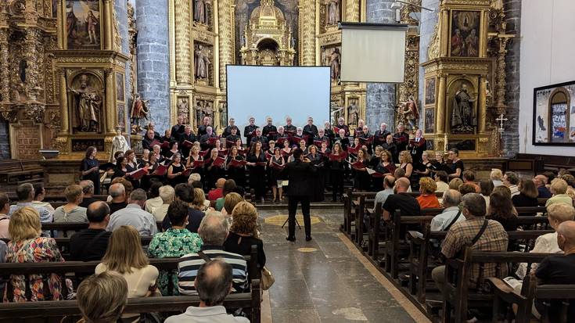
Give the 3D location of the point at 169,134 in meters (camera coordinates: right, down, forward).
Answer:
(-3.38, -0.76, 12.76)

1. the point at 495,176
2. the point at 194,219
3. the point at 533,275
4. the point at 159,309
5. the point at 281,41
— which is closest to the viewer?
the point at 159,309

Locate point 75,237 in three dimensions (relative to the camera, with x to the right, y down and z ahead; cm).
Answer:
(-180, 65, 379)

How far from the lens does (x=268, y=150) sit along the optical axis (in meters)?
12.0

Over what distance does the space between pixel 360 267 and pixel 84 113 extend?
8.35 meters

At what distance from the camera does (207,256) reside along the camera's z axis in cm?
320

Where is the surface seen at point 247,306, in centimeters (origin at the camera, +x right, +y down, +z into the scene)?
(-25, 91, 280)

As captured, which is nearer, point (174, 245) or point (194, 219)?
point (174, 245)

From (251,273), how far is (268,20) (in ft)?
72.8

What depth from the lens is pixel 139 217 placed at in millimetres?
4566

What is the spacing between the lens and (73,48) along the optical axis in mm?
11156

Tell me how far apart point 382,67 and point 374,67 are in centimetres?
23

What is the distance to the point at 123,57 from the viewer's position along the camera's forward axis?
11.9 meters

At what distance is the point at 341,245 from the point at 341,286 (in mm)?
2090

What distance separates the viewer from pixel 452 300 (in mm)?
4121

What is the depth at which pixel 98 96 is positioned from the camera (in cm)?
1138

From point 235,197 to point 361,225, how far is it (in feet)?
10.3

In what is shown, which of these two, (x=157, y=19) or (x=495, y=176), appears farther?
(x=157, y=19)

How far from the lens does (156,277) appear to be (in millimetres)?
3098

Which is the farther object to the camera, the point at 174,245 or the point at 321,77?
the point at 321,77

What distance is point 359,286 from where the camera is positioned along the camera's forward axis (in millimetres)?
5648

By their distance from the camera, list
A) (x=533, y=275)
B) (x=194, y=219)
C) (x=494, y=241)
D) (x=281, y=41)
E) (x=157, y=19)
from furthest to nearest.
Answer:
1. (x=281, y=41)
2. (x=157, y=19)
3. (x=194, y=219)
4. (x=494, y=241)
5. (x=533, y=275)

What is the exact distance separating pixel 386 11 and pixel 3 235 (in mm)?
16420
